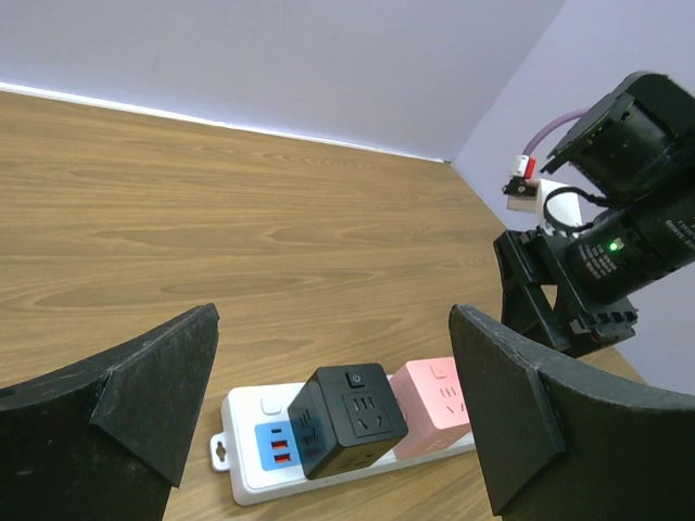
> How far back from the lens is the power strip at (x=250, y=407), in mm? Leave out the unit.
320
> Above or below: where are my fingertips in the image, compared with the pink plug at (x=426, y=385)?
above
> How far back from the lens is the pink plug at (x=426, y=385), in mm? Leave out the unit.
337
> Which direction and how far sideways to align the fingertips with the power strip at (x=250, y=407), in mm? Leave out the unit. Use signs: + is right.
-70
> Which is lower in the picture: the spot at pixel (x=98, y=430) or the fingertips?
the spot at pixel (x=98, y=430)
